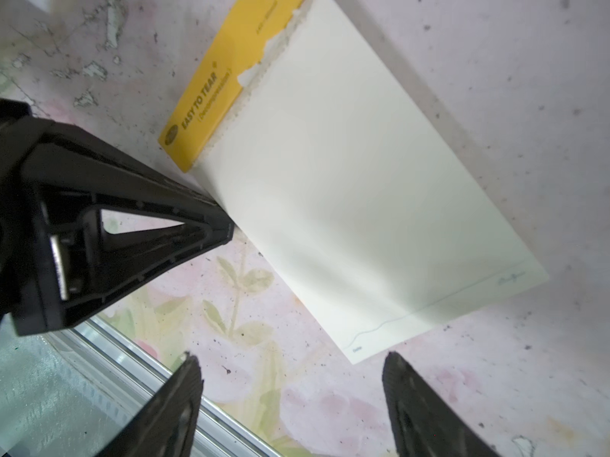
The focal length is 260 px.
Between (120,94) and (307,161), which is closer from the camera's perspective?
(307,161)

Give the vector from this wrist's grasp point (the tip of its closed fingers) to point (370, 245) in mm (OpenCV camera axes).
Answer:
(35, -42, 25)

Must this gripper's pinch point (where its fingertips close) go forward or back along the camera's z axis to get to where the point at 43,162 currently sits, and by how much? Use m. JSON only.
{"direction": "back", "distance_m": 0.020}

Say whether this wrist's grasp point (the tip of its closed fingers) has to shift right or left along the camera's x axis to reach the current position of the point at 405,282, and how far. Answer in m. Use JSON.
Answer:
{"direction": "right", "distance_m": 0.052}

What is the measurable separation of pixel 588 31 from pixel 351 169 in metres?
0.079

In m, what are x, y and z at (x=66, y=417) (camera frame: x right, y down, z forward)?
(-0.302, 0.224, 0.310)

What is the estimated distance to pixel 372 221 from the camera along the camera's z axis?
0.117 meters

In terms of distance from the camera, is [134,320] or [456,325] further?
[134,320]

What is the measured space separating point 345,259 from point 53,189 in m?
0.115

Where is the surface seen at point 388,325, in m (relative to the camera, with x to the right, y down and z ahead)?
(0.042, 0.045, 0.133)

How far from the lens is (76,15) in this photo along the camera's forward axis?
12.7cm

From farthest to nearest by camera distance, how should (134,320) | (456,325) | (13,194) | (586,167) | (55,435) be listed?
(55,435) > (134,320) > (456,325) > (586,167) > (13,194)

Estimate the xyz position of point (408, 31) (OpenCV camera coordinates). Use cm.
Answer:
(3.7, -6.6, 9.3)

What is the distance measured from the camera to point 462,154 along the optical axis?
0.102 meters

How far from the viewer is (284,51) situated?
0.102 meters

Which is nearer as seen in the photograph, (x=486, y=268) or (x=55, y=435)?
(x=486, y=268)

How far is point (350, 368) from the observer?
0.156 m

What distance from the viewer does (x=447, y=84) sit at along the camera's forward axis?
96 mm

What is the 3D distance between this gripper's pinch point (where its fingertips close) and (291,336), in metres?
0.066

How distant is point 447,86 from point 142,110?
14.8 cm

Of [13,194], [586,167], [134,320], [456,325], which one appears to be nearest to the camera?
[13,194]

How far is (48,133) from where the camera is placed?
91mm

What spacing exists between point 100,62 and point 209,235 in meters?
0.109

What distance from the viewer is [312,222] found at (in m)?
0.124

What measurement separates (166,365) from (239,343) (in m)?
0.089

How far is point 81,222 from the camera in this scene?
85 millimetres

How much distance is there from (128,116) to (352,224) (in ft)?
0.448
